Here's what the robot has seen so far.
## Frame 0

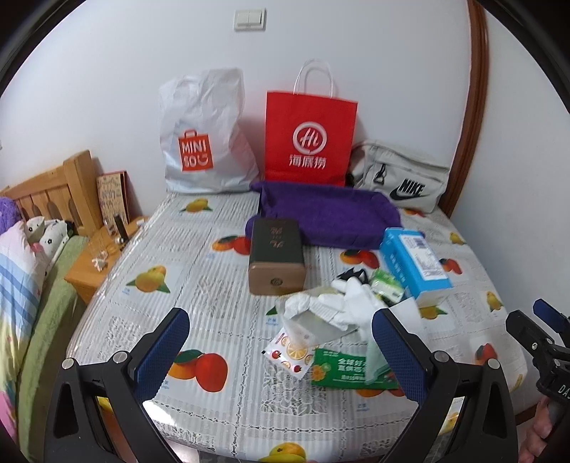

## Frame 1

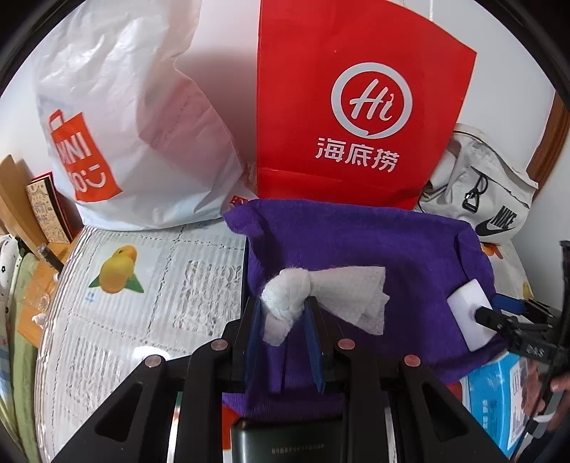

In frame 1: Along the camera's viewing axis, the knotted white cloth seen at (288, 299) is 11 centimeters out.
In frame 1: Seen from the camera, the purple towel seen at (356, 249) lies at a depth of 24 centimeters.
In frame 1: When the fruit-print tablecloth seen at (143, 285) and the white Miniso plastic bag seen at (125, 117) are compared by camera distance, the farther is the fruit-print tablecloth.
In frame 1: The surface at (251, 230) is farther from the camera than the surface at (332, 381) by 13 centimeters.
